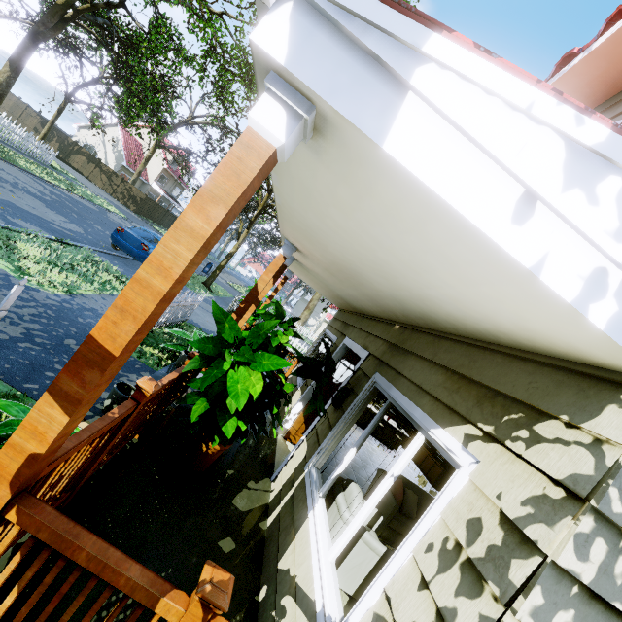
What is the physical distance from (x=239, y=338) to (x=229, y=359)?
1.16 feet

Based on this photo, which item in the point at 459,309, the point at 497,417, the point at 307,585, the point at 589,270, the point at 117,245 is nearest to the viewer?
the point at 589,270

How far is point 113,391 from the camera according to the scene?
3584 millimetres

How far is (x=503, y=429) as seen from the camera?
5.46 ft

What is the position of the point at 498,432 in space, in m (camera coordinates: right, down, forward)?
(1.01, 0.66, 1.68)

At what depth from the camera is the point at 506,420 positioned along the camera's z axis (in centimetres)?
169

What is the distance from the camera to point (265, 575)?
279 centimetres

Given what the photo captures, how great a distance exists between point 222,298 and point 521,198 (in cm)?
1985

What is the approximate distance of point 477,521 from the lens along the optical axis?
4.81ft

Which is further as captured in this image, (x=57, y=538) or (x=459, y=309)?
(x=459, y=309)

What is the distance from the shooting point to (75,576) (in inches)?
48.1

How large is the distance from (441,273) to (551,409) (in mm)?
838

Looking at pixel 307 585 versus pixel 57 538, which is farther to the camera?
pixel 307 585

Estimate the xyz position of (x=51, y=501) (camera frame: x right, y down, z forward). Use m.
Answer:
(-1.65, 1.21, 1.98)

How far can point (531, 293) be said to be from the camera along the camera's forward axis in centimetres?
127

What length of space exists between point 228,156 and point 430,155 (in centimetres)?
72

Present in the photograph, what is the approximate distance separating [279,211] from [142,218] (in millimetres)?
35646

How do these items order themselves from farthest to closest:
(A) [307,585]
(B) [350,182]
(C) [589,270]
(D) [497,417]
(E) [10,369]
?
1. (E) [10,369]
2. (A) [307,585]
3. (D) [497,417]
4. (B) [350,182]
5. (C) [589,270]

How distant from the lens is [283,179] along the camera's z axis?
2.09m

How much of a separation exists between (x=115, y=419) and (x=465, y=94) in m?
2.39

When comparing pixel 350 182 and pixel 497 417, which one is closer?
pixel 350 182

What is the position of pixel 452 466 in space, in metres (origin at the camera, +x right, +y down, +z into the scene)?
(0.90, 1.00, 1.98)

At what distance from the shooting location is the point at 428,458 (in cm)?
1143
